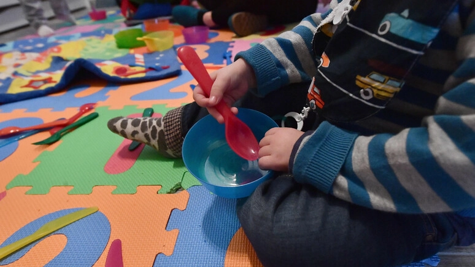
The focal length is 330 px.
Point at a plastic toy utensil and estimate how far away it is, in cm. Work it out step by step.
Location: (231, 122)
Edge pixels: (182, 46), (254, 159)
Size in the image = sqrt((254 - 182)^2 + (159 - 46)^2) = 134 px
Physical size ≈ 16.1 cm
Depth = focal length * physical size / size in the image = 330 * 16.1 / 134 = 39.6 cm
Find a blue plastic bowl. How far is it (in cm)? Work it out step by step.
Location: (223, 158)
Edge pixels: (223, 196), (240, 108)
Size in the image = sqrt((240 - 223)^2 + (196 - 108)^2) = 90 px
Physical size ≈ 11.6 cm
Depth = focal length * physical size / size in the image = 330 * 11.6 / 90 = 42.5 cm
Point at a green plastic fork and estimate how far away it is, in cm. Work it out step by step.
Location: (67, 129)
Edge pixels: (34, 144), (97, 113)
Size in the image = sqrt((97 - 34)^2 + (144 - 113)^2) = 70 px
Physical size ≈ 12.2 cm
Depth = focal length * physical size / size in the image = 330 * 12.2 / 70 = 57.5 cm
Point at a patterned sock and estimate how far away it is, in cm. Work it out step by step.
Location: (153, 131)
Edge pixels: (107, 123), (182, 137)
Size in the image = sqrt((182 - 107)^2 + (137 - 123)^2) = 76 px
Physical size ≈ 10.8 cm
Depth = focal length * physical size / size in the image = 330 * 10.8 / 76 = 46.9 cm
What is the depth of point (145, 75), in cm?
71.7
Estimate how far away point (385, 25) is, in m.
0.281
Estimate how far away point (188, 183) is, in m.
0.441
